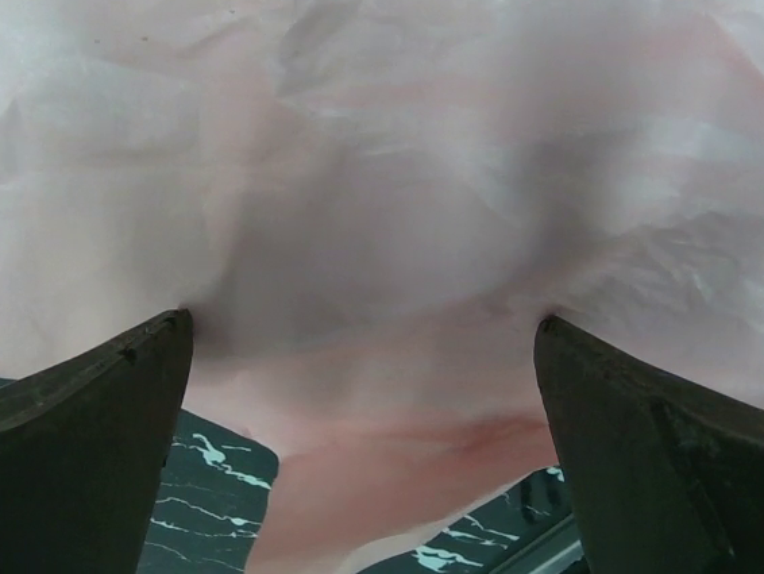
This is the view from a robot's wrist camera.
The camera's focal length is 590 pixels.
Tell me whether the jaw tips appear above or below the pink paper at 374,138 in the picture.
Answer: below
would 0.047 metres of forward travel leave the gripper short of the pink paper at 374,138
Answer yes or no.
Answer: no
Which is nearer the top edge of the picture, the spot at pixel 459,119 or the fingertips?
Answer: the spot at pixel 459,119
